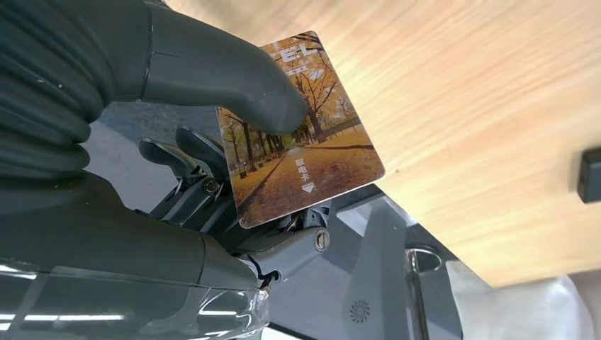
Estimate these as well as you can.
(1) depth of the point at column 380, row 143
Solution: 25.3 cm
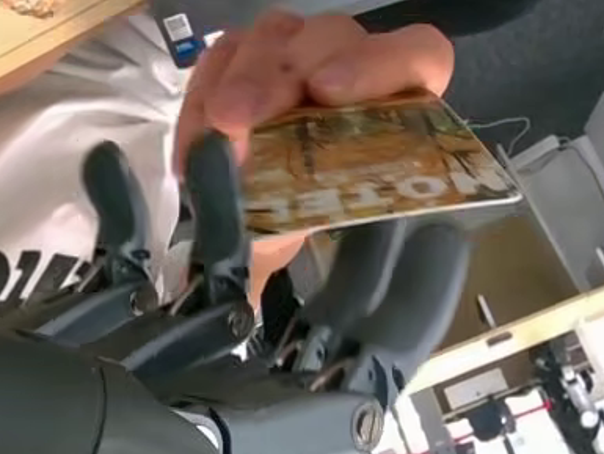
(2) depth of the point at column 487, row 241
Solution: 294.3 cm
